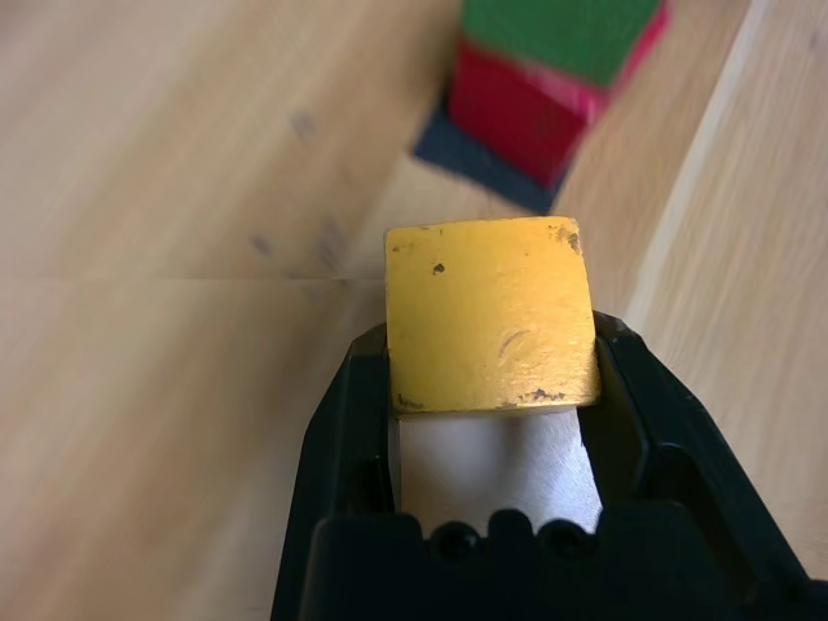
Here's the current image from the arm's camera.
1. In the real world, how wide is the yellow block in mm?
41 millimeters
